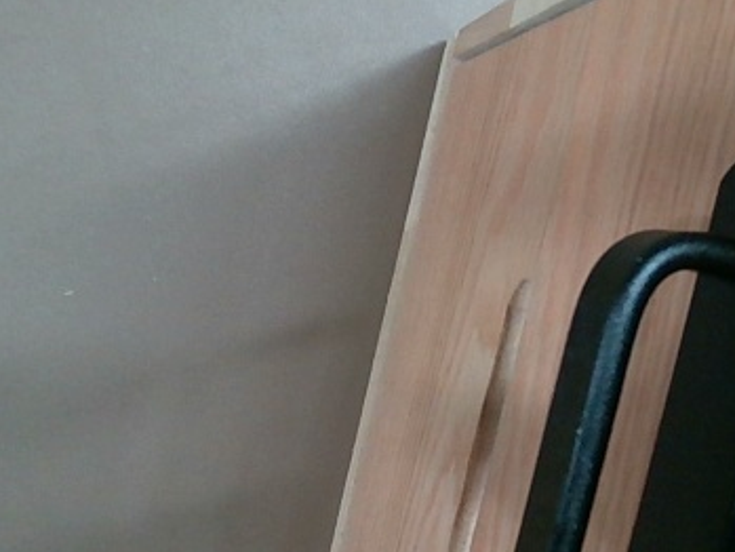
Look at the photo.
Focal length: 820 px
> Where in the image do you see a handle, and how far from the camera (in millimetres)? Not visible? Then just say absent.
[578, 443], 140 millimetres
